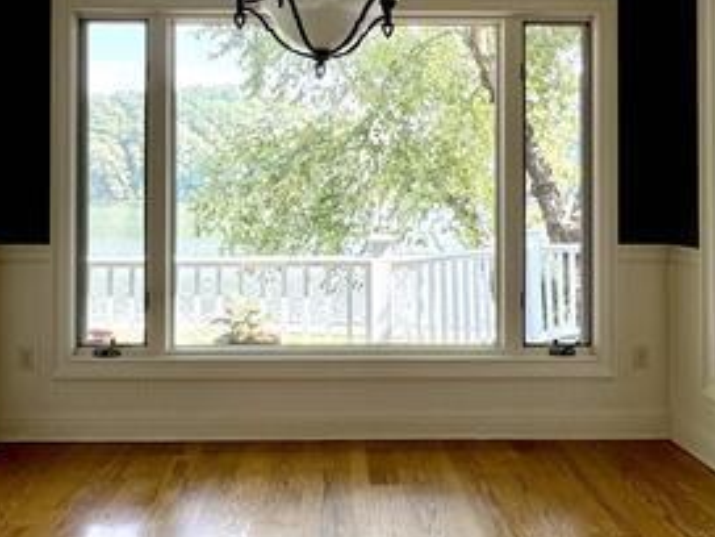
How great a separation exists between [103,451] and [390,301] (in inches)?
65.5

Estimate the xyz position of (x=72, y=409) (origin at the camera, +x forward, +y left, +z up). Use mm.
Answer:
(4335, 1469, -707)

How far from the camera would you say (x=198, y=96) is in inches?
170

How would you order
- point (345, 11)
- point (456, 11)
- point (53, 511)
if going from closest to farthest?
point (345, 11) < point (53, 511) < point (456, 11)

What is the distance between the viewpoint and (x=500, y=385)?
14.5ft

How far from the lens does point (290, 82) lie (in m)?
4.34

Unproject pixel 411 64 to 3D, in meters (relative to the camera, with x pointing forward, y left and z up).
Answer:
(4.39, -0.29, 1.10)

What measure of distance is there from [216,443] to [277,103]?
1.78 metres

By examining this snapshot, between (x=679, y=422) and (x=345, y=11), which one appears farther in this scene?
(x=679, y=422)

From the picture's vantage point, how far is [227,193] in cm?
440

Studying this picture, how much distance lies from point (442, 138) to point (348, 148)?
0.52 m

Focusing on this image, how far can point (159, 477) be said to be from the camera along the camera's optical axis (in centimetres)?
380

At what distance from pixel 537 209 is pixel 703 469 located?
1.46 metres

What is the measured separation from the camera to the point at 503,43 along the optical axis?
14.1 ft

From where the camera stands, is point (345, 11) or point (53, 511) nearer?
point (345, 11)

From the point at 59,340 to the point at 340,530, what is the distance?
191 cm

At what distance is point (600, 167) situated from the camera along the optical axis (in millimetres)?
4317

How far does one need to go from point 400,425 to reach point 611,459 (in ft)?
3.39

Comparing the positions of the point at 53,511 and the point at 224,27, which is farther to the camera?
the point at 224,27

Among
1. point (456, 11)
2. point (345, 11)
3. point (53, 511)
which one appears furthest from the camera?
point (456, 11)

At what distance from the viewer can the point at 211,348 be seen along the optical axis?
14.5 ft

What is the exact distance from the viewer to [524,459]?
161 inches

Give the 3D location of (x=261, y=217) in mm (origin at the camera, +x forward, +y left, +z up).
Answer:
(4451, 519, 287)
